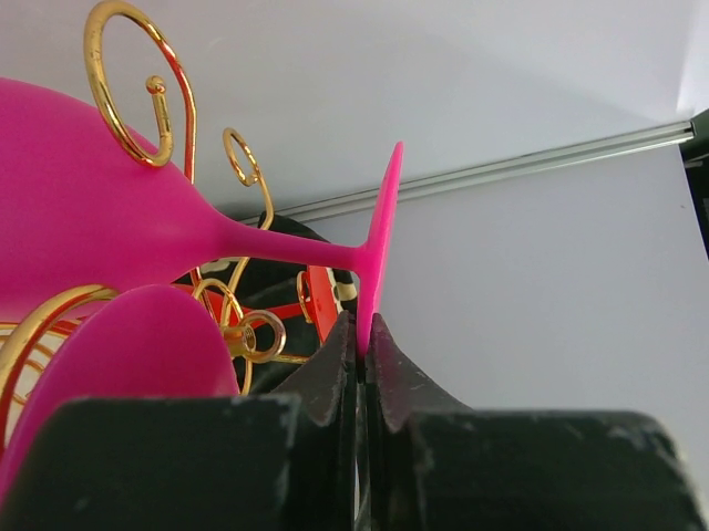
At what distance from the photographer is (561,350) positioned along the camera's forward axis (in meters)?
0.773

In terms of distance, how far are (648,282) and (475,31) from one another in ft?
2.085

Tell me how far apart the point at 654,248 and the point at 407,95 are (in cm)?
59.9

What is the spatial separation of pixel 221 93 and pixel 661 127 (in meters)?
0.747

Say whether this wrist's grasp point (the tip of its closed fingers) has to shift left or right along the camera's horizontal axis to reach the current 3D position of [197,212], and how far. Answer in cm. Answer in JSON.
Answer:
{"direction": "left", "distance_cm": 5.0}

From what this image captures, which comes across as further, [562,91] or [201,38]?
[562,91]

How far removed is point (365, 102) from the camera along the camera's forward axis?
1.379 ft

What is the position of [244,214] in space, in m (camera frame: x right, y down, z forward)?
(-0.204, -0.092, 0.762)

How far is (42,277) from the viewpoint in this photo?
114 mm

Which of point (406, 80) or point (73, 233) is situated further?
point (406, 80)

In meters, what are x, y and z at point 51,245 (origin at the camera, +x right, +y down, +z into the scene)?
(-0.081, -0.006, 0.112)

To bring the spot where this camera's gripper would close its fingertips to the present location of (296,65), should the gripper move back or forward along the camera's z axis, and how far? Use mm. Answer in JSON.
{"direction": "forward", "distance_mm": 180}

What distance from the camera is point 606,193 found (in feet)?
2.528

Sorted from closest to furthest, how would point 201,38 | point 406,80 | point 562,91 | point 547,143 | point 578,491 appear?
point 578,491, point 201,38, point 406,80, point 562,91, point 547,143

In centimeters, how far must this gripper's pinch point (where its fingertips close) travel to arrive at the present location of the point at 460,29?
27.5

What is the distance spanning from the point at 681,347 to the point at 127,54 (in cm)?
89.9

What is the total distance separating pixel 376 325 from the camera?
12.8 cm

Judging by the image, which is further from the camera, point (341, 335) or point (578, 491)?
point (341, 335)

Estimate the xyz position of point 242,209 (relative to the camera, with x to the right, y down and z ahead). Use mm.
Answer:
(-201, -96, 736)

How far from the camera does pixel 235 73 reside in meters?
0.323

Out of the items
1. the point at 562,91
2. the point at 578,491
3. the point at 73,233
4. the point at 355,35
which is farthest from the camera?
the point at 562,91

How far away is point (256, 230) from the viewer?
0.136 meters

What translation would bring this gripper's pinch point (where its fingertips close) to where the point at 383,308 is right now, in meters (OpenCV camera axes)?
(0.044, 0.060, 0.673)

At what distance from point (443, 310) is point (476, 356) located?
104mm

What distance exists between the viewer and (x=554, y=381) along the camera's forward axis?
0.773 meters

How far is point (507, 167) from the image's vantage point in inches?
30.27

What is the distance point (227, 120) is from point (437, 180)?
18.35 inches
